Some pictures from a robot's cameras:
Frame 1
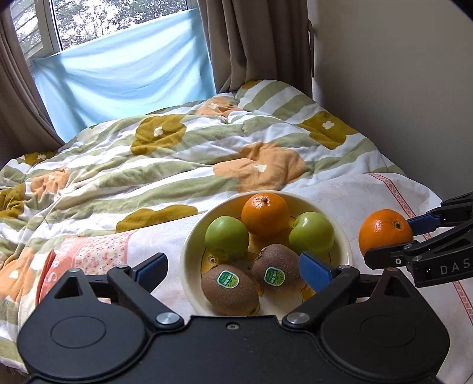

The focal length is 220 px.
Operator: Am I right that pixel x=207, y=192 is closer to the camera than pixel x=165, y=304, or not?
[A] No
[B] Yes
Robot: [A]
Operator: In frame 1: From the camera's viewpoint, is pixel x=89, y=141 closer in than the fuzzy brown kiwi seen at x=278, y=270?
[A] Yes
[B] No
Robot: [B]
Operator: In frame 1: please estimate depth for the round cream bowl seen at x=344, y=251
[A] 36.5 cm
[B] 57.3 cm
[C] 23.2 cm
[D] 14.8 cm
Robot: [C]
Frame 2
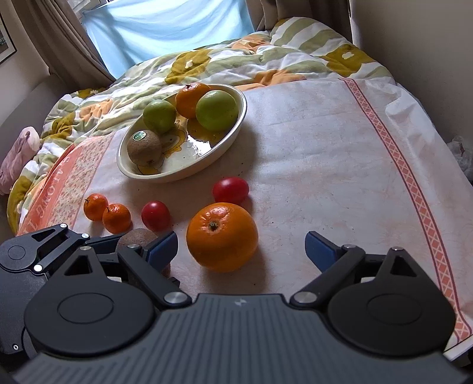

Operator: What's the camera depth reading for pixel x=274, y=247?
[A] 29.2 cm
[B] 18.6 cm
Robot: [B]
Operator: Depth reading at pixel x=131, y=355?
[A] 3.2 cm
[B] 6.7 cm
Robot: [A]
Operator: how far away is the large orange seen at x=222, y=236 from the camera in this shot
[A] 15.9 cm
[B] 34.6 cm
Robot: [A]
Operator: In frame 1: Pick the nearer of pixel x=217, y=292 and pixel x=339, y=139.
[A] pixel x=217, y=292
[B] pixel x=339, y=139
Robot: [A]
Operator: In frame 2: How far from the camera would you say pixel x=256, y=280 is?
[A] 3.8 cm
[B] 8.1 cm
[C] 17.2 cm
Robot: [C]
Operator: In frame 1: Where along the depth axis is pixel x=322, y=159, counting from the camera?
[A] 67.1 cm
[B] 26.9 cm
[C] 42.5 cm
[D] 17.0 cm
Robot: [A]
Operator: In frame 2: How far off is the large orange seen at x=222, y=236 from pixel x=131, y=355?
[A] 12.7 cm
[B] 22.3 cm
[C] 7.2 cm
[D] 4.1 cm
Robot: [A]
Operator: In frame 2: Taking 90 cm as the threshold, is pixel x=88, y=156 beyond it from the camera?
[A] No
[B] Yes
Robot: [A]
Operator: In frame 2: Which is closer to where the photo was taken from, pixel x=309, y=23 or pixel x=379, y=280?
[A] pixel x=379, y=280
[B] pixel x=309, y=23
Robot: [A]
